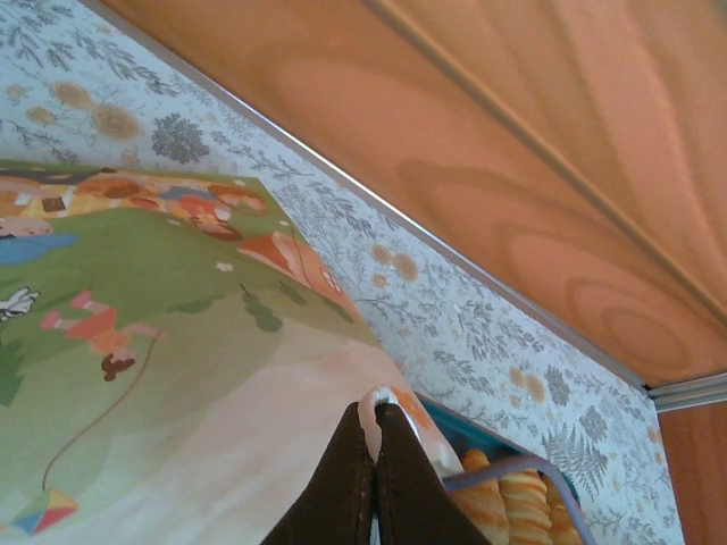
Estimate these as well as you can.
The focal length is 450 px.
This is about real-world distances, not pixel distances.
Kindly provide the distance between the point at (465, 408) and the point at (663, 294).
39.8 centimetres

What's the spatial distance between the point at (451, 105) and the point at (551, 316)?
41.9 centimetres

So how far away from us is the point at (465, 408) in this picture?
52.9 centimetres

Along the viewing direction, how far away is the point at (451, 105)?
51.2 centimetres

How far is the point at (427, 352) from the point at (464, 92)?
30.3 centimetres

Let me know the depth of the point at (551, 316).
74.9 centimetres

Compare the depth of the point at (427, 352) and the point at (653, 411). Which is farther?
The point at (653, 411)

In this image, which is closer: the point at (464, 92) or the point at (663, 294)?
The point at (464, 92)

